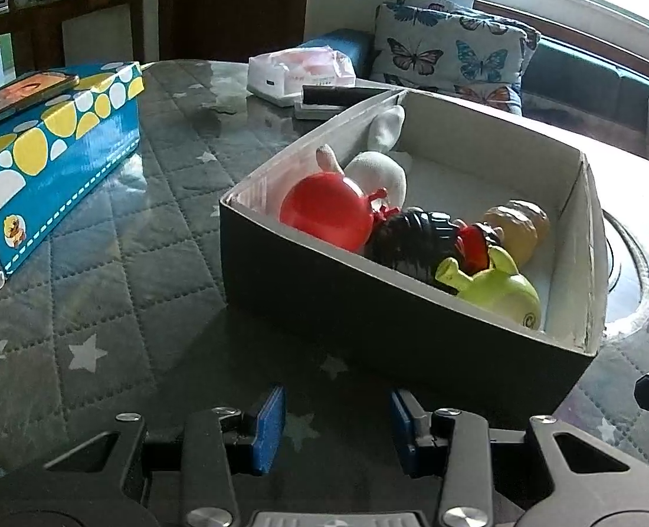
Which is farther away in this picture, point 536,27 or point 28,213? Answer: Point 536,27.
Point to the shiny red round toy, then give the depth in cm. Answer: 329,212, 21.6 centimeters
Find any container and give the pixel. Answer: 394,309
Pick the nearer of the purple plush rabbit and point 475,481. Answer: Purple plush rabbit not visible.
Locate the lime-green toy and estimate the distance from the camera (cm). Answer: 497,289, 20.6 centimeters
